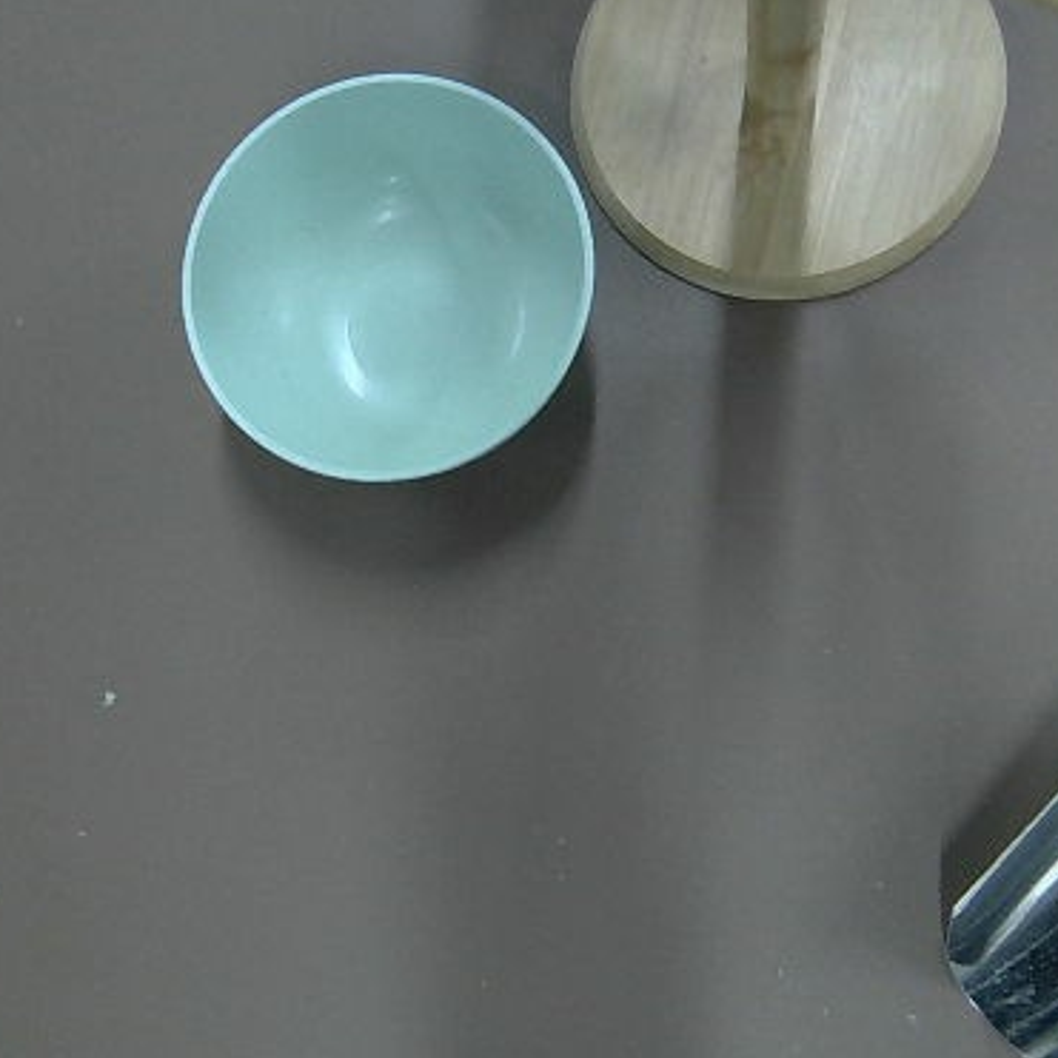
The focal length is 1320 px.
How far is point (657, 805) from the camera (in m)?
0.45
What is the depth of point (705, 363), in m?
0.46
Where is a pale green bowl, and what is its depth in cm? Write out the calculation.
Location: (389, 260)
Endpoints: (183, 278), (591, 278)
Size in the image = 591 - 183 = 408 px
Real size ≈ 13.3 cm
Distance = focal length * real size / size in the image = 1320 * 13.3 / 408 = 43.0 cm
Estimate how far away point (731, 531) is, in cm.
45.4
